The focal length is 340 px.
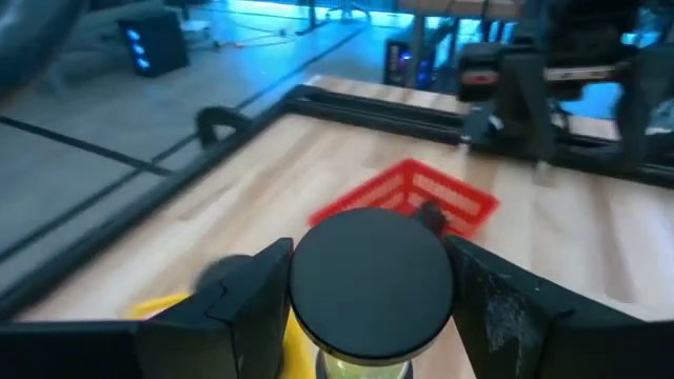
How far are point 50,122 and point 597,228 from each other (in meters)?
3.322

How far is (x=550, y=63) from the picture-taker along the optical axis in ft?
0.861

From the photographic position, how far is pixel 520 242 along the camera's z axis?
0.358 meters

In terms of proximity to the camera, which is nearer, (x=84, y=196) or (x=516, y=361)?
(x=516, y=361)

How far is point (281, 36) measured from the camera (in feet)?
13.722

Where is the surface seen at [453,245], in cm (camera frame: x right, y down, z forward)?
(3.2, 1.5, 9.7)

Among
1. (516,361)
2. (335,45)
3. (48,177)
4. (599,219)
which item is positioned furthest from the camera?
(335,45)

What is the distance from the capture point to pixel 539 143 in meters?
0.243

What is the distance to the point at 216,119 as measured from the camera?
1.742 ft

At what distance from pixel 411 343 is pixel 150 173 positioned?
221.9 centimetres

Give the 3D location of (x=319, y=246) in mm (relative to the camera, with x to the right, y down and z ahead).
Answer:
(-6, 15, 96)

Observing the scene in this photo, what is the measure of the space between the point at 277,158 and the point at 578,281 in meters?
0.385

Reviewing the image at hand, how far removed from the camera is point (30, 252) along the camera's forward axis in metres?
1.512

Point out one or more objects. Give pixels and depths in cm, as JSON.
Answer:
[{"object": "black lid", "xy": [371, 275], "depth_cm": 9.1}]

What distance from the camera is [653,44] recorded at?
236mm

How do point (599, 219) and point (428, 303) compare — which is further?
point (599, 219)

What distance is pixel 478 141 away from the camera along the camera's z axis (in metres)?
0.481

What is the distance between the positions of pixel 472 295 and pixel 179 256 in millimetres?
334
